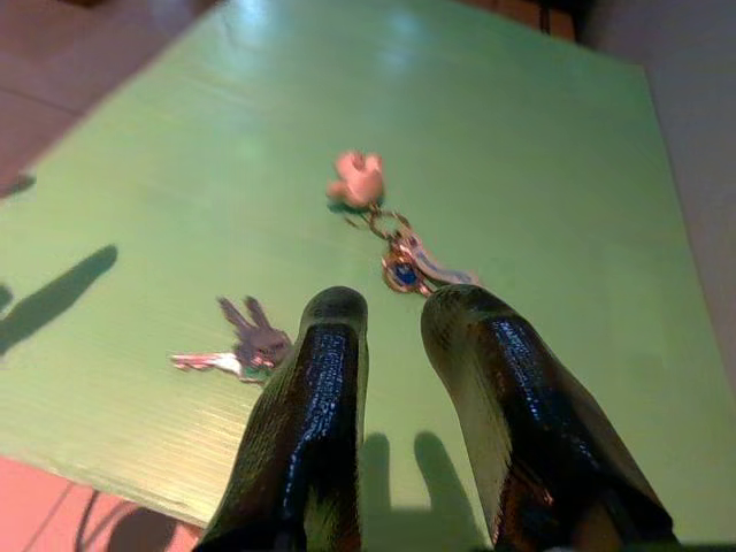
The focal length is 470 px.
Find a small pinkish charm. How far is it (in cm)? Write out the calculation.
Position in the image: (359, 189)
Edges: (351, 206), (365, 156)
Span in pixels = √((365 − 351)² + (206 − 156)²) = 52 px
Actual span ≈ 3.5 cm
Distance = focal length × actual span / span in pixels = 470 × 3.5 / 52 = 31.6 cm
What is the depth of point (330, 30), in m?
0.453
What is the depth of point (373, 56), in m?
0.440
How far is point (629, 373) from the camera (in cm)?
28.0
